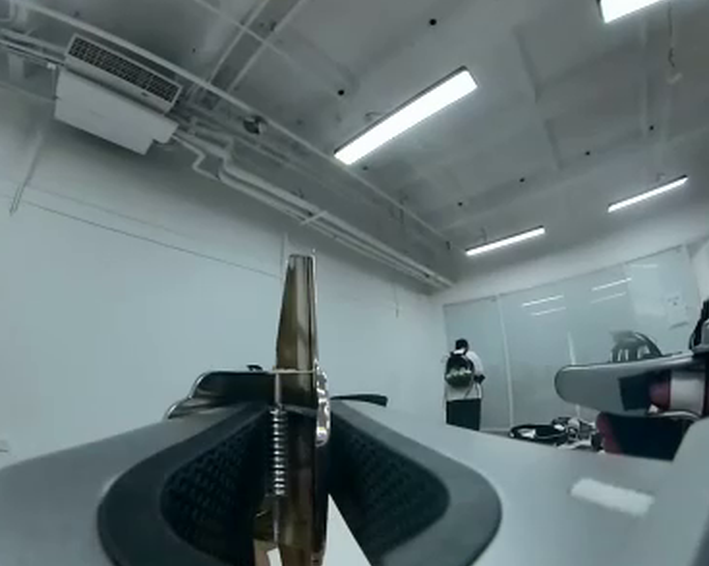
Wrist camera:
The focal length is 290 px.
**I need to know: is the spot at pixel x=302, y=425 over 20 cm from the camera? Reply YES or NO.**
NO

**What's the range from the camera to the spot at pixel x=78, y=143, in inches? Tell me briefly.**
The spot at pixel x=78, y=143 has a depth from the camera of 14.4 in.

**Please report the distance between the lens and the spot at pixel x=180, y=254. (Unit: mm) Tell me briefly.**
The estimated depth of the spot at pixel x=180, y=254 from the camera is 547 mm.

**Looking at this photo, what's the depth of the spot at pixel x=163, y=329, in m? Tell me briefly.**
The spot at pixel x=163, y=329 is at a depth of 0.498 m.

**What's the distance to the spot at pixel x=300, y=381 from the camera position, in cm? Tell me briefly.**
The range from the camera to the spot at pixel x=300, y=381 is 9.8 cm.

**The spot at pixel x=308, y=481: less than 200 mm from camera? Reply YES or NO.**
YES

